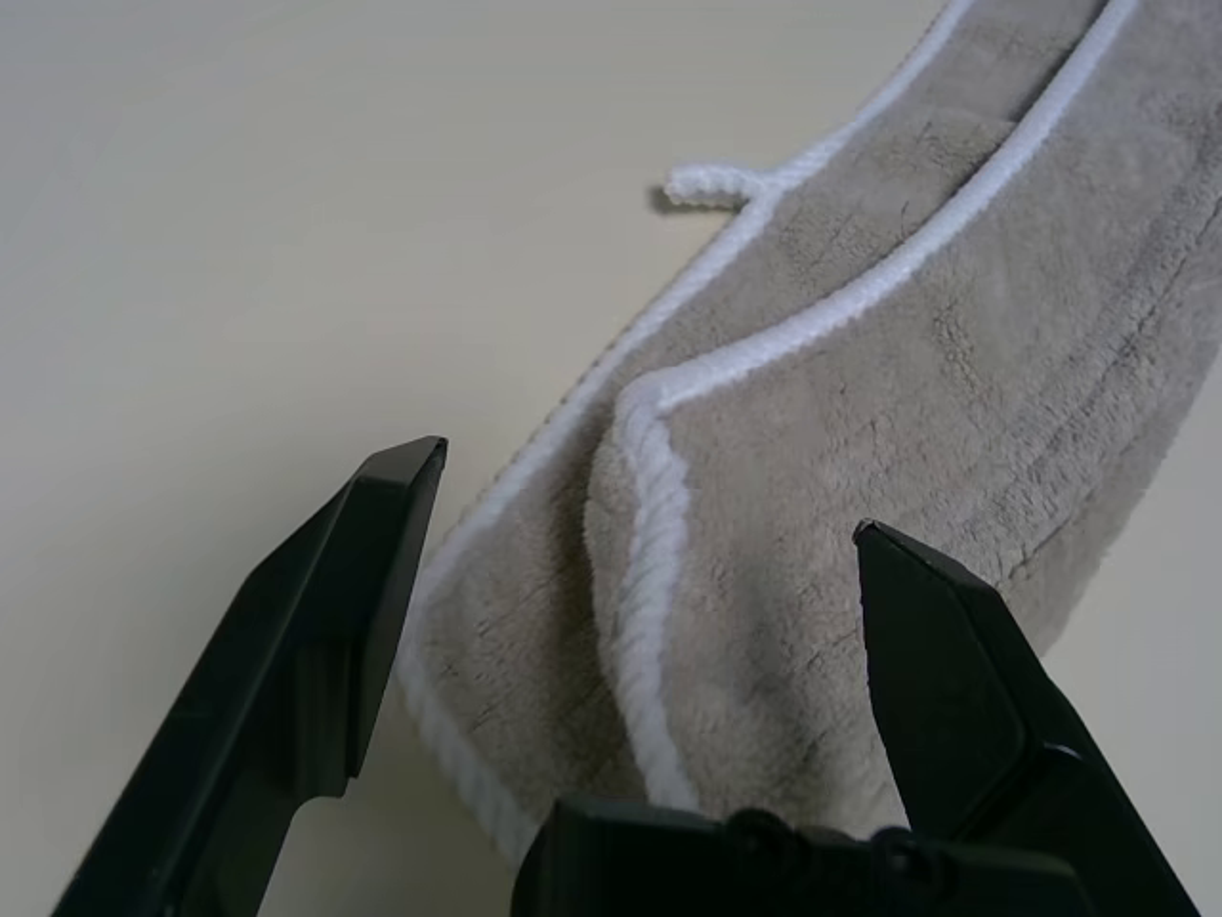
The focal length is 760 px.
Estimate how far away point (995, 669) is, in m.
0.09
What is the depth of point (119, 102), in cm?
20.6
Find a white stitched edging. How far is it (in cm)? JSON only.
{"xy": [642, 438], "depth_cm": 17.6}
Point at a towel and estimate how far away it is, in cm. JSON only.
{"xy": [944, 333], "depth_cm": 20.6}
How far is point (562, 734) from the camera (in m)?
0.16
